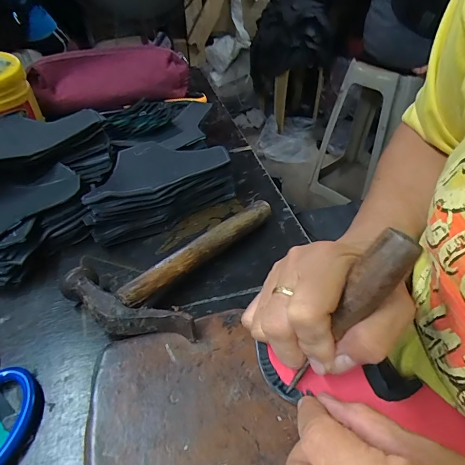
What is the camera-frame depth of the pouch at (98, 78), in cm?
52.0
